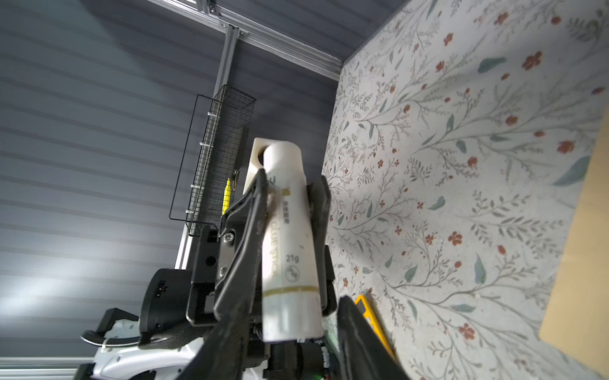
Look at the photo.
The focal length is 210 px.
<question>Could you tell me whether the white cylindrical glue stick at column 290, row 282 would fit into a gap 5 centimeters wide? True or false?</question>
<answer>true</answer>
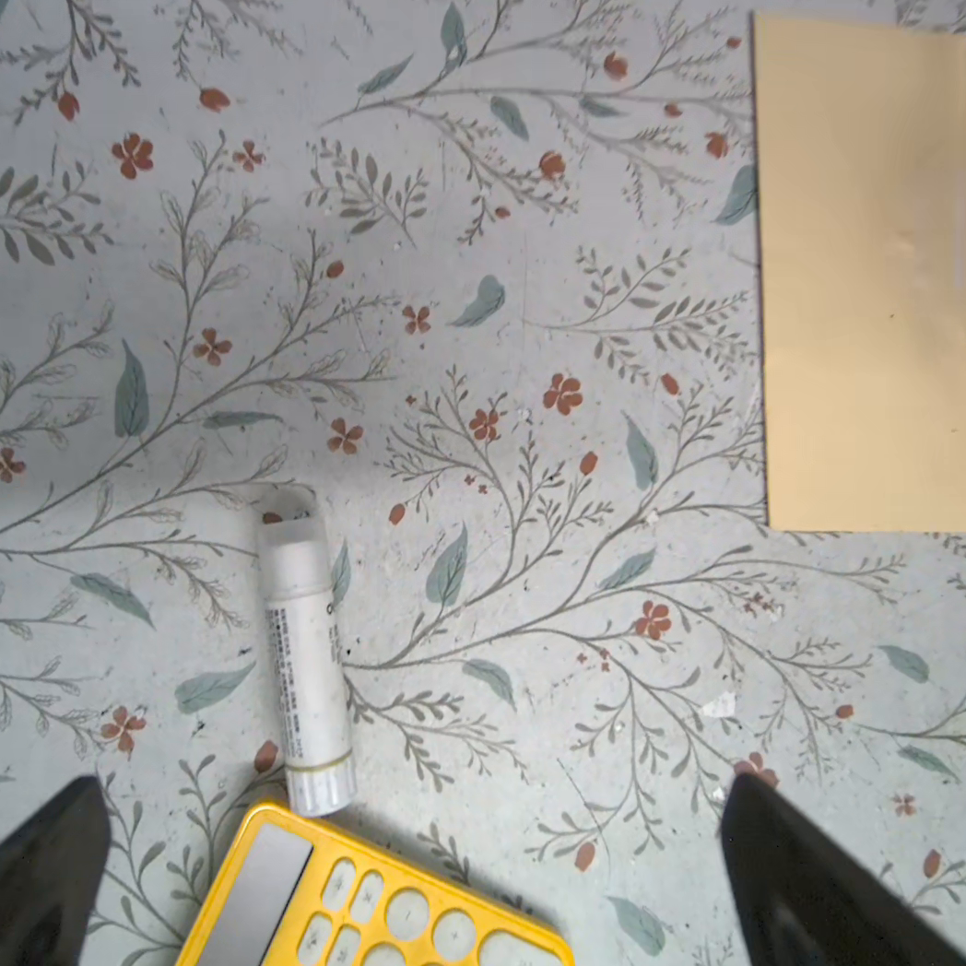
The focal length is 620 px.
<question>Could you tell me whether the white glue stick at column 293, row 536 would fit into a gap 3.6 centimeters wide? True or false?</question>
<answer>true</answer>
